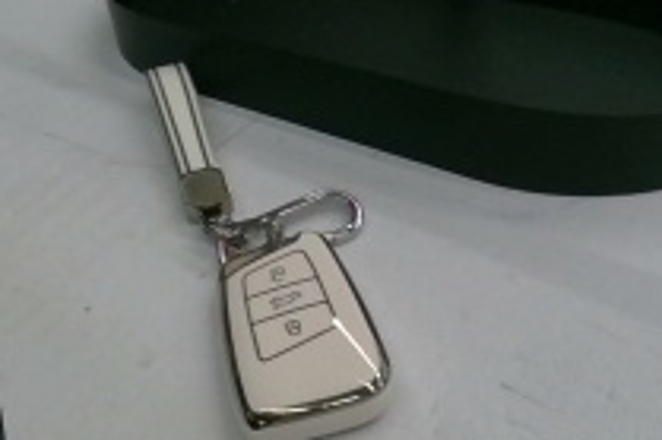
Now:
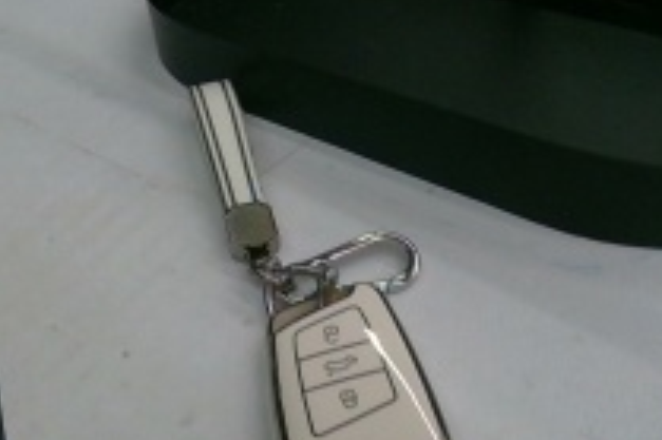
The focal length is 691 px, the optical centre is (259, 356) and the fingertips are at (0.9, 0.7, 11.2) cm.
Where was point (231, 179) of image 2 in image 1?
[185, 149]
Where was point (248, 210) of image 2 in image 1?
[202, 175]
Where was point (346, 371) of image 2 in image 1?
[291, 305]
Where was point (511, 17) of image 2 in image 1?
[452, 3]
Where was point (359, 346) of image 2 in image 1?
[304, 283]
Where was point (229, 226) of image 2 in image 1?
[184, 191]
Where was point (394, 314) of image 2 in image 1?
[337, 257]
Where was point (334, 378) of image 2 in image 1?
[279, 311]
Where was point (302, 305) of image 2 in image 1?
[251, 253]
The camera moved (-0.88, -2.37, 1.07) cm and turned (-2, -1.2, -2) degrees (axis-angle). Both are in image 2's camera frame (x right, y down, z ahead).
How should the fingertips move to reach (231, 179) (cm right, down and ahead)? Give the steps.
Match in image 1: (185, 149)
Lens distortion: small
Without the rotation = (185, 149) rotated by (2, 1.2, 2) degrees = (207, 121)
Parallax in y = 121 - 179 = -58 px
Pixels from centre = 121 - 356 = -235 px
Depth = (focal length * move down - pixels from centre * move ahead) / parallax = (691 * (-2.37) - (-235) * 1.07) / (-58) = (-1637.67 - (-251.45)) / (-58) = -1386.22 / (-58) = 23.9 cm
Right of the camera = (x - centre x) * depth / focal length = (231 - 259) * 23.9 / 691 = -1.0 cm
Down from the camera = (y - centre y) * depth / focal length = (179 - 356) * 23.9 / 691 = -6.1 cm
From the fingertips = (right, down, depth) - fingertips = (-1.0, -6.1, 23.9) - (0.9, 0.7, 11.2) = (-1.9, -6.8, 12.7) cm
If I closed now, would that point be between the fingertips? no
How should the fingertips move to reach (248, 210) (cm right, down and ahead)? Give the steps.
Match in image 1: (202, 175)
Lens distortion: small
Without the rotation = (202, 175) rotated by (2, 1.2, 2) degrees = (223, 148)
Parallax in y = 148 - 210 = -62 px
Pixels from centre = 148 - 356 = -208 px
Depth = (focal length * move down - pixels from centre * move ahead) / parallax = (691 * (-2.37) - (-208) * 1.07) / (-62) = (-1637.67 - (-222.56)) / (-62) = -1415.11 / (-62) = 22.8 cm
Right of the camera = (x - centre x) * depth / focal length = (248 - 259) * 22.8 / 691 = -0.4 cm
Down from the camera = (y - centre y) * depth / focal length = (210 - 356) * 22.8 / 691 = -4.8 cm
From the fingertips = (right, down, depth) - fingertips = (-0.4, -4.8, 22.8) - (0.9, 0.7, 11.2) = (-1.3, -5.5, 11.6) cm
If I closed now, would that point be between the fingertips? no
